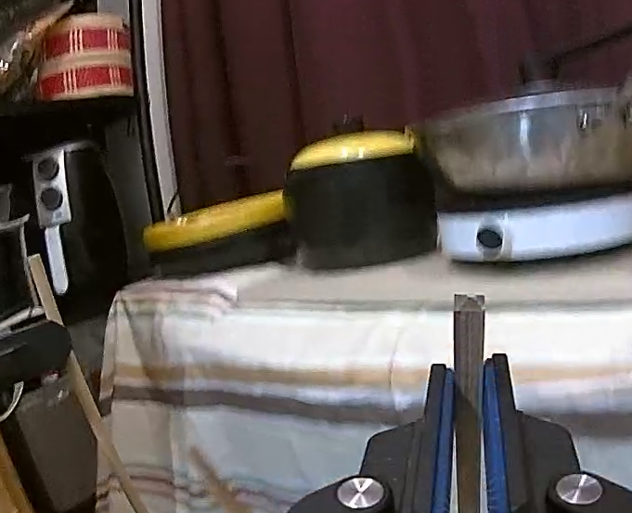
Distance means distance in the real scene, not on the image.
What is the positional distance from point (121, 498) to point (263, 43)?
36.94 inches

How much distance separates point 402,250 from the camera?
2.416 feet

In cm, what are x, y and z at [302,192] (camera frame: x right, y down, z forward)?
(-2.0, -8.5, 75.9)

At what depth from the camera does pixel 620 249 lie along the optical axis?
0.545m

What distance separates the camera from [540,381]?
412 mm

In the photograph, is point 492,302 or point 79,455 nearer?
point 492,302

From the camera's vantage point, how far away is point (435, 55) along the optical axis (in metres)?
0.981

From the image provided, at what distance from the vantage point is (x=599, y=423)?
37.4 centimetres

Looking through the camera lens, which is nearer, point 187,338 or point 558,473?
point 558,473

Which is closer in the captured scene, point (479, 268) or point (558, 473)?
point (558, 473)

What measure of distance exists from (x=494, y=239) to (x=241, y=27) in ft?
2.941

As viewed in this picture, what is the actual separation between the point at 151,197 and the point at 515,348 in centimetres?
93.3

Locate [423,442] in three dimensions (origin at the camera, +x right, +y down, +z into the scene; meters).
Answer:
(0.018, 0.033, 0.096)

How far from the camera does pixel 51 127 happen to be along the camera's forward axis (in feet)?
3.568

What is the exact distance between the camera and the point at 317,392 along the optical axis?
1.851ft

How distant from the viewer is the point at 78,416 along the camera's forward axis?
97.8 cm

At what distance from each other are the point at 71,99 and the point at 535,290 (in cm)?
95.1

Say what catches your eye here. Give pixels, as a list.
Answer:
- darker chopstick (469,338)
